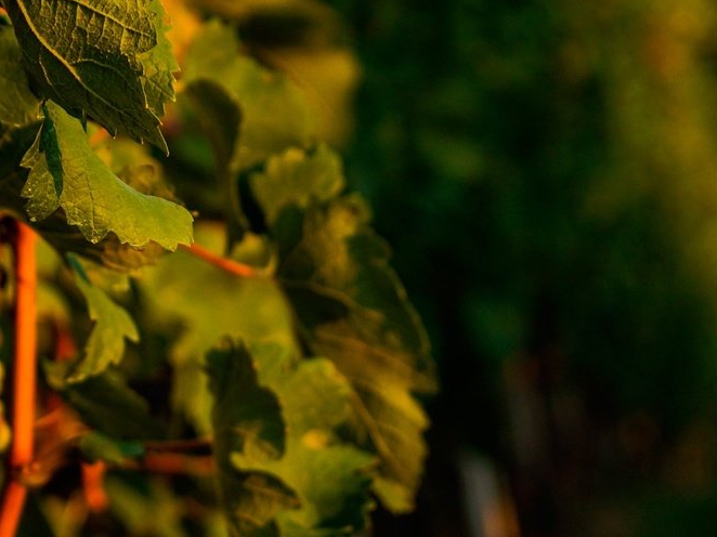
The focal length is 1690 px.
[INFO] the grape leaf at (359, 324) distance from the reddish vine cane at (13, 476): 0.124 meters.
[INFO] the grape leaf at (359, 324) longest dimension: 0.120 meters.
